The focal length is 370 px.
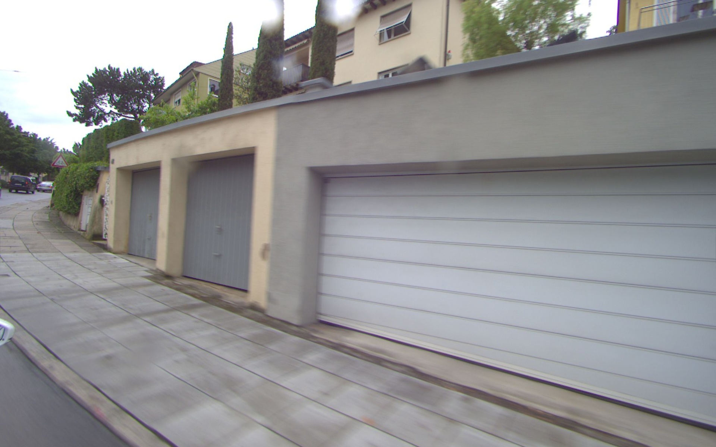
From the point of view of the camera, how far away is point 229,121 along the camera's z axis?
582 cm

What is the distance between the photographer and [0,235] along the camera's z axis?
970 cm

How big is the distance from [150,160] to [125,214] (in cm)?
228

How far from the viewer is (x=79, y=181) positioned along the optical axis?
10815 millimetres

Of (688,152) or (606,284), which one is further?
(606,284)

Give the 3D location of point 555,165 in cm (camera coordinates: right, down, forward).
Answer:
(190, -63, 356)

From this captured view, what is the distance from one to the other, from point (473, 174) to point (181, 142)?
537cm

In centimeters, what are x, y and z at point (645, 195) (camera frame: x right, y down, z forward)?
(257, -33, 331)

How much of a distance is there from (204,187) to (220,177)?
561 millimetres

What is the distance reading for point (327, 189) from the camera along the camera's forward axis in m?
5.13

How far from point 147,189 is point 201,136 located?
3.20m

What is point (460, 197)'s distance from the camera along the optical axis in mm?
4127

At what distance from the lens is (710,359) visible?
301 centimetres

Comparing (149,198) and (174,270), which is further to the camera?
(149,198)

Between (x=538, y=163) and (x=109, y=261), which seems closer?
(x=538, y=163)

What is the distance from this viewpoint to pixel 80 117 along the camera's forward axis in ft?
132

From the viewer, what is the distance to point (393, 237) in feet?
15.0

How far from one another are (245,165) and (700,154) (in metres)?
5.62

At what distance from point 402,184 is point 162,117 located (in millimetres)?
23090

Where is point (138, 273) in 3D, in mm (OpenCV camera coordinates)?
(-4258, 747, 7103)

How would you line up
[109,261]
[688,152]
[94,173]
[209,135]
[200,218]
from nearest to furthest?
[688,152]
[209,135]
[200,218]
[109,261]
[94,173]

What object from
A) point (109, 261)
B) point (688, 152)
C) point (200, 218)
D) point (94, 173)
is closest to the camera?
point (688, 152)

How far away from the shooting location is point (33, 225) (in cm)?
1227
